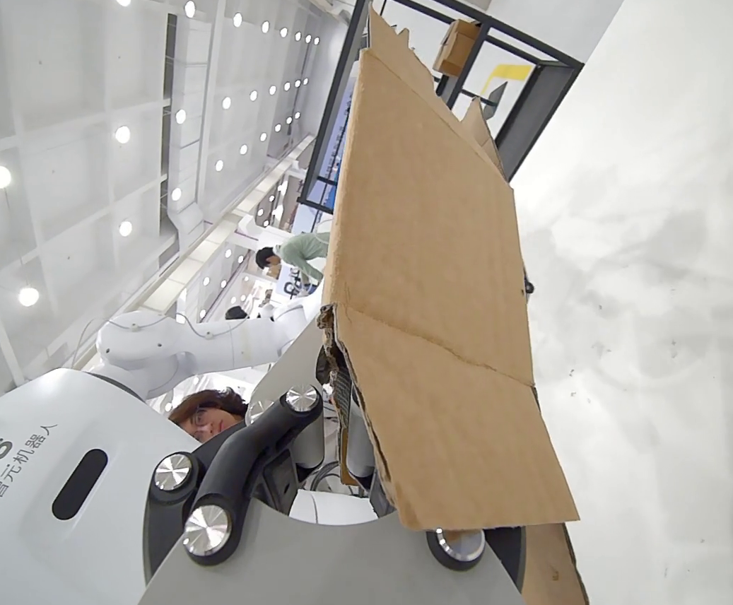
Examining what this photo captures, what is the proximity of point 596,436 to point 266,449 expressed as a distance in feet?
0.987

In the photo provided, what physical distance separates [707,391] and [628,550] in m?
0.119

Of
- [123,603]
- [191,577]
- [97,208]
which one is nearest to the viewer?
[191,577]

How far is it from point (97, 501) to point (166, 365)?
0.245 meters

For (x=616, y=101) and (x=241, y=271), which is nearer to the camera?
(x=616, y=101)

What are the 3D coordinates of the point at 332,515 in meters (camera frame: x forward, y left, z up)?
(0.434, 0.047, -0.276)

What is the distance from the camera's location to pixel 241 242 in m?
5.403

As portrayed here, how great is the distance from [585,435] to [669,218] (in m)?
0.195

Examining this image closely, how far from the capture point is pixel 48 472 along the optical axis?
292 millimetres

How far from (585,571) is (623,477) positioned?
0.076 m

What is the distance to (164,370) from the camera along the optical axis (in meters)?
0.527

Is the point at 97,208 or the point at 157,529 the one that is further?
the point at 97,208

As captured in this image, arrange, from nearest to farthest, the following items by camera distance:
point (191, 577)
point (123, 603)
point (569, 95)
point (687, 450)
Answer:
1. point (191, 577)
2. point (687, 450)
3. point (123, 603)
4. point (569, 95)

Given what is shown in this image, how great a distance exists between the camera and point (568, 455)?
0.297m

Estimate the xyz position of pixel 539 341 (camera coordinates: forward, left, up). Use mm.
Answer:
(382, -191, -45)

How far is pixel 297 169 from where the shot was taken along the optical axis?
5.796 m

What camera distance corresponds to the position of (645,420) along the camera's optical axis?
0.242 meters

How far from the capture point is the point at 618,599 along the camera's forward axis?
0.700 ft

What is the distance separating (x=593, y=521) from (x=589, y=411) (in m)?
0.085

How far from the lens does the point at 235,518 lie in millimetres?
60

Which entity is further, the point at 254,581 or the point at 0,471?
the point at 0,471

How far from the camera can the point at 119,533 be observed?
30.6cm

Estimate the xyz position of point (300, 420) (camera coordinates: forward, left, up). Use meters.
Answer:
(0.082, 0.017, -0.029)
